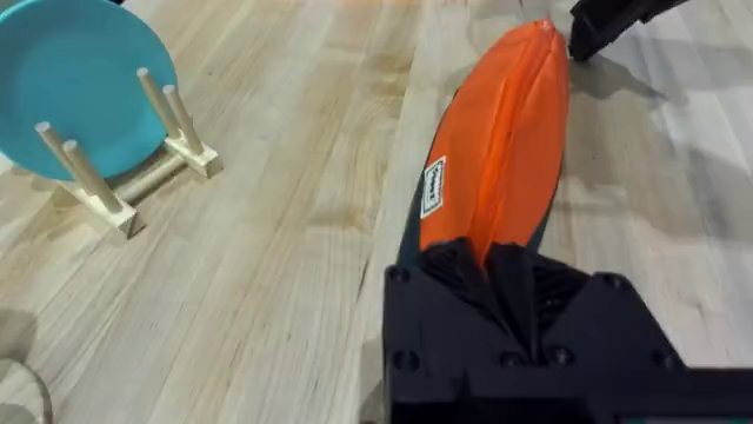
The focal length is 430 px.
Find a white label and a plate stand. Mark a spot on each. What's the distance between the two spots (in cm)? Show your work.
White label: at (435, 171), depth ≈ 23.7 cm
Plate stand: at (106, 200), depth ≈ 26.5 cm
Offset across the image ≈ 20.0 cm
Depth offset = 26.5 - 23.7 = 2.8 cm
Distance = √(offset across the image² + depth offset²) = √(20.0² + 2.8²) = 20.2 cm
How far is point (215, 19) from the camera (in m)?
0.440
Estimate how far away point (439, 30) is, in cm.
44.2
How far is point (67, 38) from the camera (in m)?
0.244
